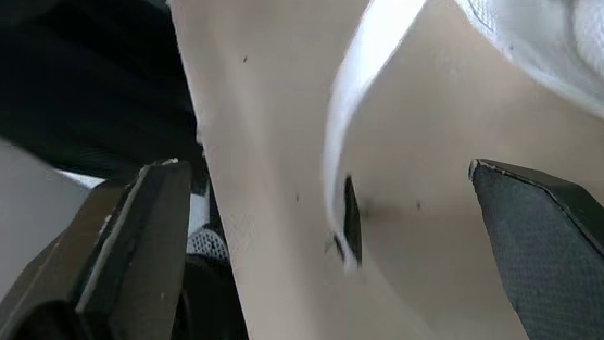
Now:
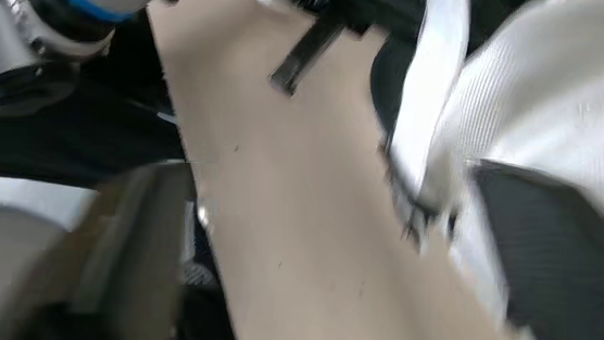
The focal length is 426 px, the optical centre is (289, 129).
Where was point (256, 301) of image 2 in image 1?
[259, 233]
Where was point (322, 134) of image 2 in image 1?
out of view
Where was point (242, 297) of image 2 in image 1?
[241, 230]
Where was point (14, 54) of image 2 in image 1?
out of view
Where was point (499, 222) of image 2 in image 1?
on the gripper
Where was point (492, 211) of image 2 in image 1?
on the gripper
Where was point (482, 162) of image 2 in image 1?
on the gripper
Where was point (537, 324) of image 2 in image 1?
on the gripper
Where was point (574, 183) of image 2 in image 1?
on the gripper
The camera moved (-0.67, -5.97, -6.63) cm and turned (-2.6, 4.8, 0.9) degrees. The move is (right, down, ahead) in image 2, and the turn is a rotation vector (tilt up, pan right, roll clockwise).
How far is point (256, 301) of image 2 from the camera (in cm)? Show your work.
Match in image 1: (259, 233)
Lens distortion: small
Without the rotation = (259, 233) rotated by (2.6, -4.8, -0.9) degrees = (225, 214)
Disparity in y = 214 - 301 = -87 px
Pixels from centre = 214 - 129 = 85 px
Depth = (focal length * move down - pixels from centre * move ahead) / disparity = (426 * (-5.97) - 85 * (-6.63)) / (-87) = (-2543.22 - (-563.55)) / (-87) = -1979.67 / (-87) = 22.8 cm
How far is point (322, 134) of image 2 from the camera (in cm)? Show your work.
Match in image 1: out of view, so can't triangulate
Estimated depth ≈ 22.4 cm
